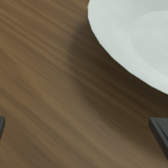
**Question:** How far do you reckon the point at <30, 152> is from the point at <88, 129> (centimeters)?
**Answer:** 3.4

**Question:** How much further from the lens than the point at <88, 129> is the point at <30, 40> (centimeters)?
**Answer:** 4.3

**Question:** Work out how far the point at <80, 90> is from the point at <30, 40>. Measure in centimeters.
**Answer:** 5.6

